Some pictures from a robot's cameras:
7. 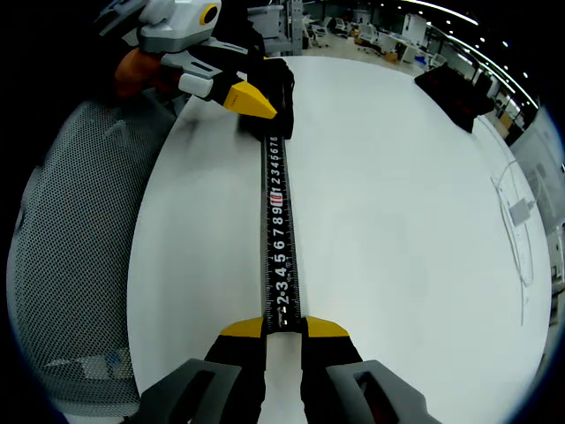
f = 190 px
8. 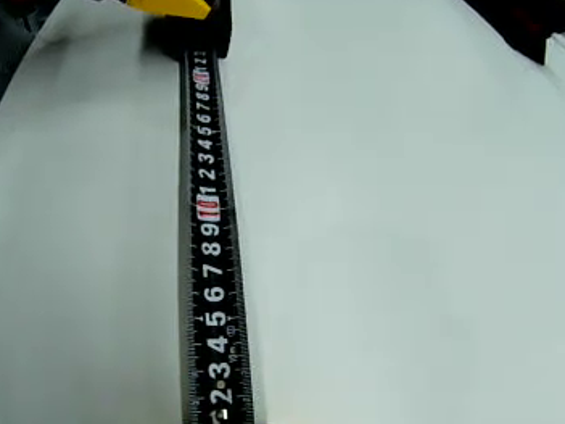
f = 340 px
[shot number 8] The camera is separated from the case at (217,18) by 20.5 cm.
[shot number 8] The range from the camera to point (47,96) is 18.7 cm.
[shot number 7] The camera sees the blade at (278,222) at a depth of 13.5 cm.
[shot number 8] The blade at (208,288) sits 12.3 cm from the camera.
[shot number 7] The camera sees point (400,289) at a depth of 12.7 cm.
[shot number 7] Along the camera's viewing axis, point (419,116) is 21.1 cm out.
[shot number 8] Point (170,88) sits 19.4 cm from the camera.
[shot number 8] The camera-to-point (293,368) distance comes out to 12.8 cm.
